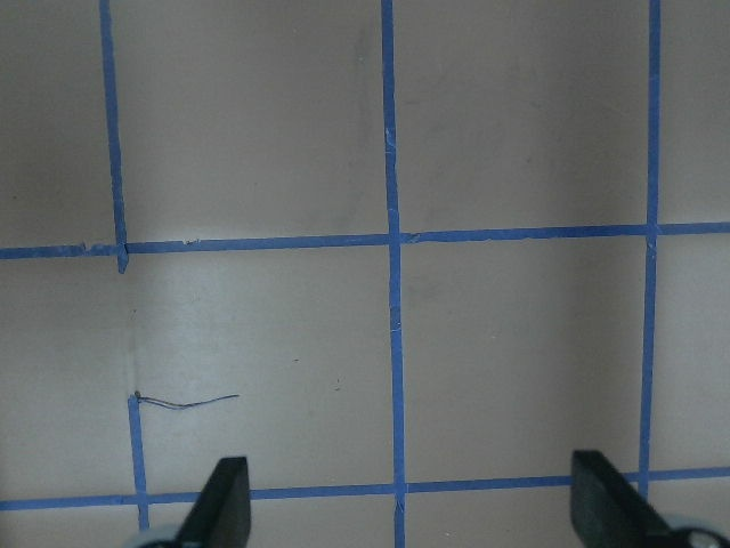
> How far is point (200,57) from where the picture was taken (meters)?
0.462 m or so.
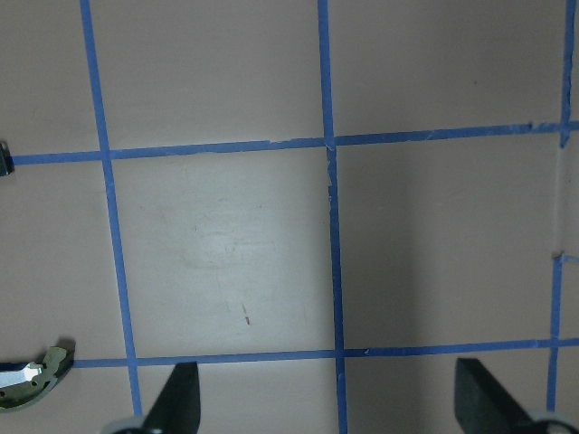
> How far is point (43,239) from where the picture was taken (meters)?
0.467 m or so.
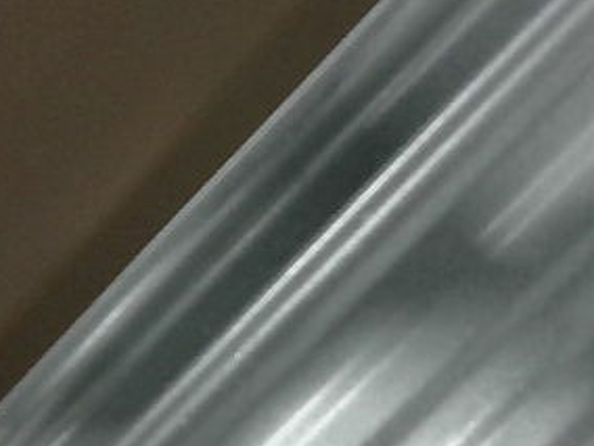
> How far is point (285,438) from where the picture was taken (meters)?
0.146 m or so.
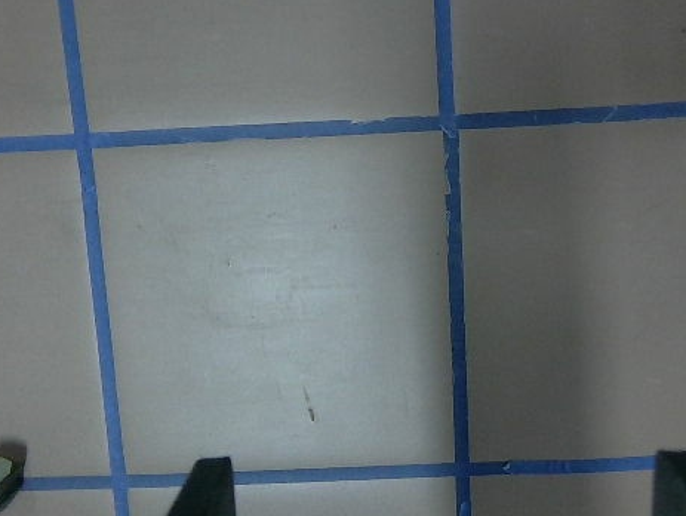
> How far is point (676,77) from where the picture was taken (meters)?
0.421 m or so.
